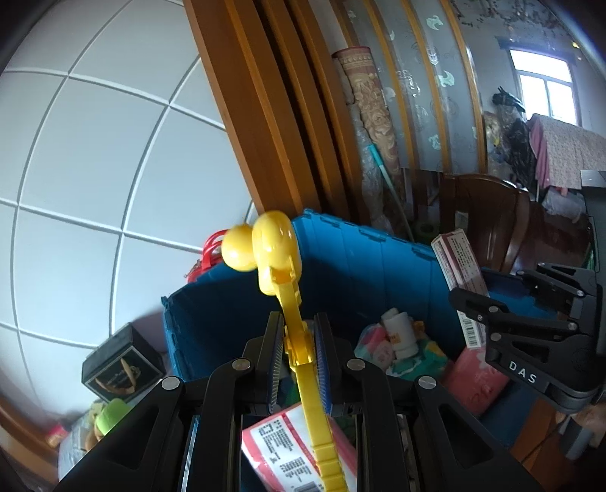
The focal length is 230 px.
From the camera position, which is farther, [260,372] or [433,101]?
[433,101]

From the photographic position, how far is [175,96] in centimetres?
53.3

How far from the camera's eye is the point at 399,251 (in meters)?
0.366

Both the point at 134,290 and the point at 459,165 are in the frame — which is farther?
the point at 459,165

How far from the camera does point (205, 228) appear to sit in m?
0.741

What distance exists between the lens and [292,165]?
72.1cm

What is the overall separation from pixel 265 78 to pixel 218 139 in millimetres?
257

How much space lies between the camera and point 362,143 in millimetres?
928

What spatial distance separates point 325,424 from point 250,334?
0.501 metres

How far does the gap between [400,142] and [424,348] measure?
1188 millimetres

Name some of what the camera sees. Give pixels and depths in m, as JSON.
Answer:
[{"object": "blue folding crate", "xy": [360, 273], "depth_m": 0.484}, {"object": "black box", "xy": [121, 363], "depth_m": 0.507}, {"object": "yellow plastic snowball-maker tong", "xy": [277, 246], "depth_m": 0.128}, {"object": "white bottle", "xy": [402, 333], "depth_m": 0.359}]

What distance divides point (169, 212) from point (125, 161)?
0.228 metres

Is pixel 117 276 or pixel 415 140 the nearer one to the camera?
pixel 117 276

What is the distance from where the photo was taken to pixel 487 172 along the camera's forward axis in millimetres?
848

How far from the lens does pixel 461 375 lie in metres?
0.233

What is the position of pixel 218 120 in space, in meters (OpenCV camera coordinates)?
(-0.270, -0.466, 0.653)

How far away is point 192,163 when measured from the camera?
2.133 feet

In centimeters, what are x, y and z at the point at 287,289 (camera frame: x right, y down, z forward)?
(-0.6, 1.7, 12.4)
